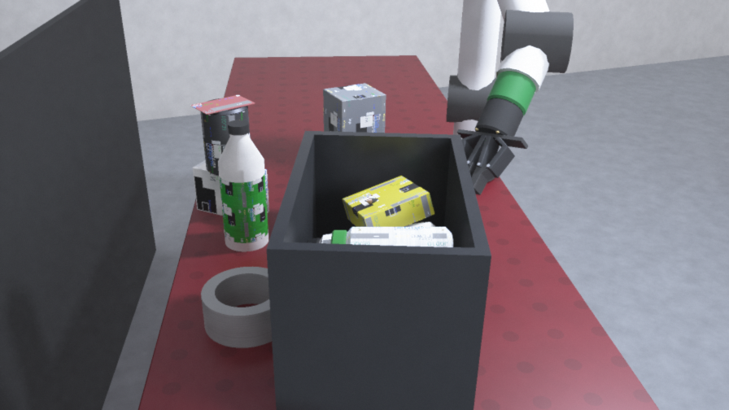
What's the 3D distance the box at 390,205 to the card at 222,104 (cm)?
43.1
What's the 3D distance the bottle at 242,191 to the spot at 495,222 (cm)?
42.3
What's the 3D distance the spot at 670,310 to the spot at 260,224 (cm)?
153.8
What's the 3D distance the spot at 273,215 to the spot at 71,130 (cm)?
65.0
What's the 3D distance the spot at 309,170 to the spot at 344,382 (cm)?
26.8
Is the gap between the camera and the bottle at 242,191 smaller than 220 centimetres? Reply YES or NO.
YES
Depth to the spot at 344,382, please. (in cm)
66.1
